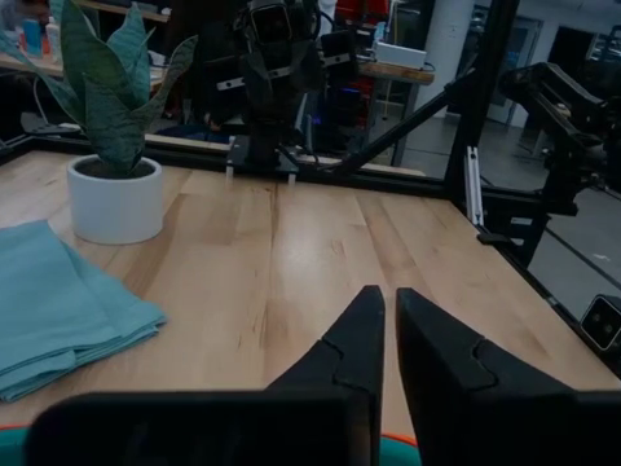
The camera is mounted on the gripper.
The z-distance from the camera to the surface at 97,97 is 0.403 m.
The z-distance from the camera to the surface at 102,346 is 0.330 m.
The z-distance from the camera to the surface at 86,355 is 0.321 m.
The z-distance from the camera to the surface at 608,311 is 0.396 m.
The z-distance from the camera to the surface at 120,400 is 0.036 m.
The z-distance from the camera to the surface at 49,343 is 0.320 m.
